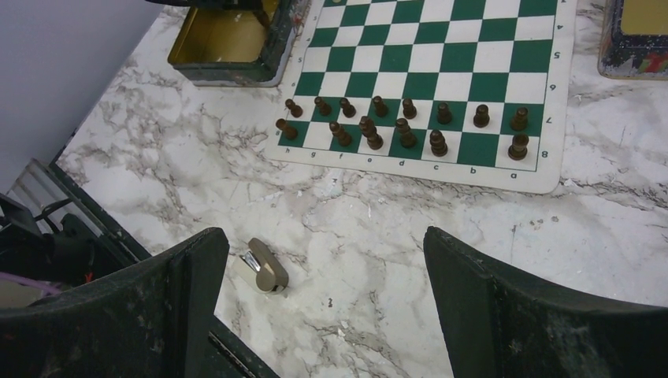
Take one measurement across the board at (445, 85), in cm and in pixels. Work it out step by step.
Real size ≈ 34.0 cm
Edges: (286, 71), (566, 97)
Apparent size = sqrt((566 - 286)^2 + (97 - 71)^2) = 281 px
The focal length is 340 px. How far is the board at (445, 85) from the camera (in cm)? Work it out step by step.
Depth = focal length * real size / apparent size = 340 * 34.0 / 281 = 41.1 cm
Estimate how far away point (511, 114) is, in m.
0.352
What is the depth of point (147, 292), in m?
0.088
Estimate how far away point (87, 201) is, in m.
0.554
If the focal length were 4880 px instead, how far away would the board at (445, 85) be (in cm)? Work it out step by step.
Depth = focal length * real size / apparent size = 4880 * 34.0 / 281 = 590.5 cm
